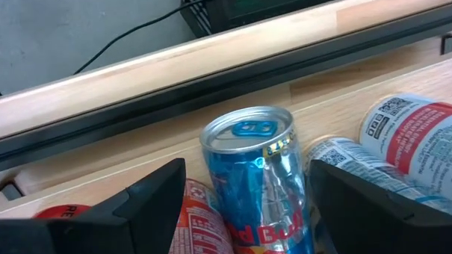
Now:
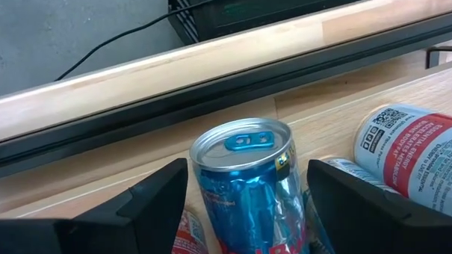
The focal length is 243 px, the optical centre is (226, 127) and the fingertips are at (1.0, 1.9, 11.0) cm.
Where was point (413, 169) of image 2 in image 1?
[414, 153]
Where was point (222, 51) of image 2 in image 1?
[231, 44]
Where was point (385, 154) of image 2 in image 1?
[389, 139]
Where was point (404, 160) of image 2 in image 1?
[406, 145]
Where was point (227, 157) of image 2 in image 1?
[234, 140]
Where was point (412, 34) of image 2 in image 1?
[426, 21]
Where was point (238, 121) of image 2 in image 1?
[248, 109]
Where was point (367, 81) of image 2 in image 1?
[380, 69]
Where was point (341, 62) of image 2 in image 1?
[353, 50]
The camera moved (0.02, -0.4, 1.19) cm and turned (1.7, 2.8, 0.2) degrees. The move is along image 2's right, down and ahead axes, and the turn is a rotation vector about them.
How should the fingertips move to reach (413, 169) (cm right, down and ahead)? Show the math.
In image 1: (414, 153)
Lens distortion: small
Corrected for the turn = (414, 153) rotated by (-1.7, -2.8, -0.2) degrees = (396, 159)
Disparity in x = 396 - 413 = -17 px
Pixels from centre = 396 - 226 = 170 px
Depth = (focal length × move right - pixels from centre × move ahead) / disparity = (243 × 0.02 - 170 × 1.19) / (-17) = (4.86 - 202.3) / (-17) = -197.44 / (-17) = 11.6 cm
Right of the camera ≈ 9.1 cm
Down from the camera ≈ 2.1 cm
Offset = (right, down, depth) - fingertips = (9.1, 2.1, 11.6) - (1.0, 1.9, 11.0) = (8.1, 0.2, 0.6) cm
If I closed now, would that point be between the fingertips? no
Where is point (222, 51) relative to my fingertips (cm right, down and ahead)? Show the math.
In image 1: (231, 44)
Lens distortion: small
Corrected for the turn = (231, 44) rotated by (-1.7, -2.8, -0.2) degrees = (219, 52)
Disparity in x = 219 - 222 = -3 px, too small to triangulate
Depth by eye ≈ 16.9 cm
Right of the camera = (x - centre x) × depth / focal length = (222 - 226) × 16.9 / 243 = -0.3 cm
Down from the camera = (y - centre y) × depth / focal length = (51 - 127) × 16.9 / 243 = -5.3 cm
Offset = (right, down, depth) - fingertips = (-0.3, -5.3, 16.9) - (1.0, 1.9, 11.0) = (-1.3, -7.2, 5.9) cm
If I closed now, would that point be between the fingertips? no
